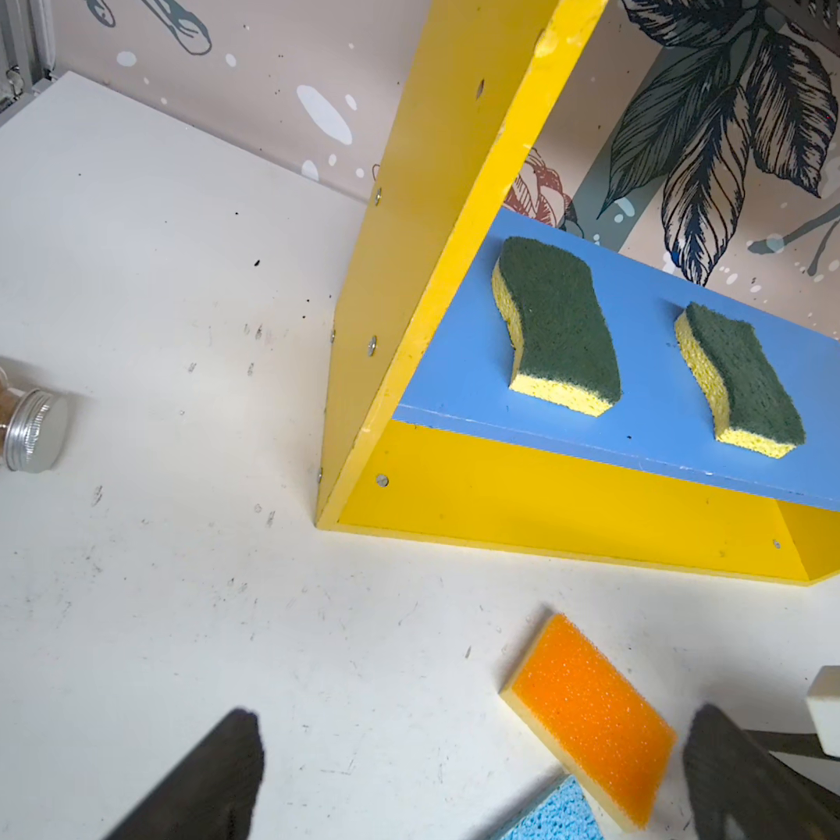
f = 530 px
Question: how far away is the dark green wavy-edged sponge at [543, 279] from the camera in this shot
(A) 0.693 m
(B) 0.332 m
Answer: (B)

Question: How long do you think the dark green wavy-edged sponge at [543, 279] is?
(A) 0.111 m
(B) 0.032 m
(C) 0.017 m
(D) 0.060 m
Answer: (A)

